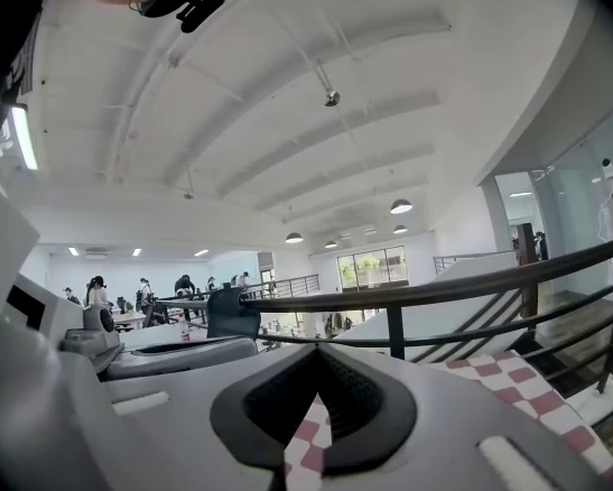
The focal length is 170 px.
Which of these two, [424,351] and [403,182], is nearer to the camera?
[424,351]

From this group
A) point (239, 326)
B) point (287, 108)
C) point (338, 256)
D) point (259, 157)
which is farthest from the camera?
point (338, 256)

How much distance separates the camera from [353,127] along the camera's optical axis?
259.4 cm

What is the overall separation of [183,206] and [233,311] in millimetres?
3987

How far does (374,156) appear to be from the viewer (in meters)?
3.333

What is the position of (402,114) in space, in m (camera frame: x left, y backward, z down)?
(-1.620, -2.309, -2.316)

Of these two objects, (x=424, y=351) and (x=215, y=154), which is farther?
(x=215, y=154)

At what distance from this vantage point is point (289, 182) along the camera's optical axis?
13.471 ft

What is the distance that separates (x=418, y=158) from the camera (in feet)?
10.460

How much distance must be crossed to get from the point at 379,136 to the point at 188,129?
10.846 ft

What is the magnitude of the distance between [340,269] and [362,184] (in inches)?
105.40

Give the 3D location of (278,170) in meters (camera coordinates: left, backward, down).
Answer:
(0.640, -3.676, -1.677)

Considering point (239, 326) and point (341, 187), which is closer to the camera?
point (239, 326)

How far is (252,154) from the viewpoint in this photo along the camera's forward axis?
3105mm

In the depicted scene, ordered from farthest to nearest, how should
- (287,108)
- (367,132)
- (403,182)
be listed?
(403,182), (367,132), (287,108)

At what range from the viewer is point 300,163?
138.95 inches

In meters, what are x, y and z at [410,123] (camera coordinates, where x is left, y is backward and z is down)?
(-1.862, -2.454, -2.286)

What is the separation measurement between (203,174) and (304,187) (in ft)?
7.806

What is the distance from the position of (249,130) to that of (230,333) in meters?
3.016

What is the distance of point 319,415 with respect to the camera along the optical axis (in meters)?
0.337

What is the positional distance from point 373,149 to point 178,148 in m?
3.683

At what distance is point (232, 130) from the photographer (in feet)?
8.028

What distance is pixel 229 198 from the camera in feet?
14.084
